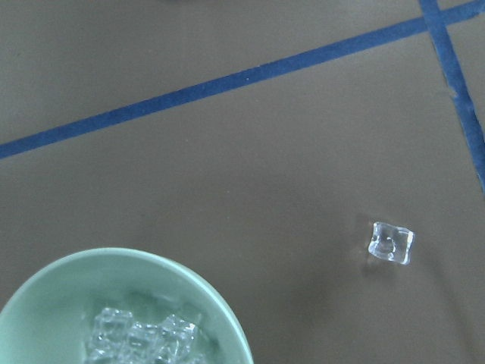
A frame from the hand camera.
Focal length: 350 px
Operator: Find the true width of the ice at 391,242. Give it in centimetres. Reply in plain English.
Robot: From the image, the width of the ice at 391,242 is estimated at 2.1 centimetres.
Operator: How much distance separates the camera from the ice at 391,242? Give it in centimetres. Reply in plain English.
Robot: Measured from the camera, the ice at 391,242 is 19.8 centimetres away.
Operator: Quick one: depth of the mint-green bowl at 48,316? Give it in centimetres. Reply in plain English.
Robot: From the viewpoint of this photo, the mint-green bowl at 48,316 is 18.8 centimetres away.
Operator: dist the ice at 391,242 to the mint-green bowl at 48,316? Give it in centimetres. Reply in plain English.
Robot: Measured point to point, the ice at 391,242 and the mint-green bowl at 48,316 are 19.3 centimetres apart.
